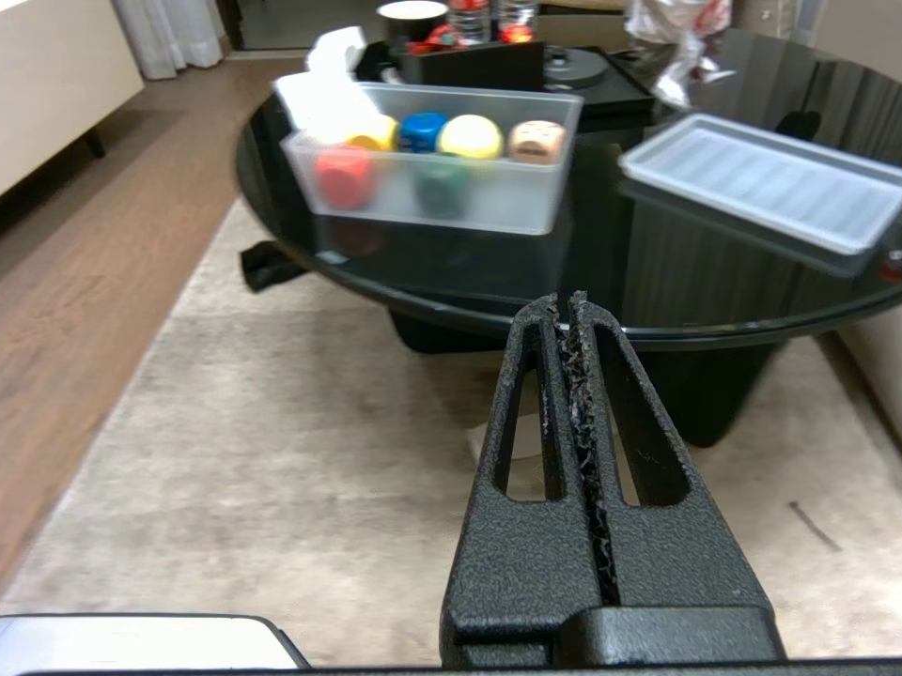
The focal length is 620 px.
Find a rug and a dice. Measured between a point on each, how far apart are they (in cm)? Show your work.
Rug: pixel (266, 494), depth ≈ 85.3 cm
Dice: pixel (537, 137), depth ≈ 62.6 cm
Difference in the image plane ≈ 55.8 cm
Depth difference = 85.3 - 62.6 = 22.7 cm
Distance = √(difference in the image plane² + depth difference²) = √(55.8² + 22.7²) = 60.2 cm
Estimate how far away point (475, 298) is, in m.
0.513
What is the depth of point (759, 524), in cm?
80.7
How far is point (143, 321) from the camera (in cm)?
113.9
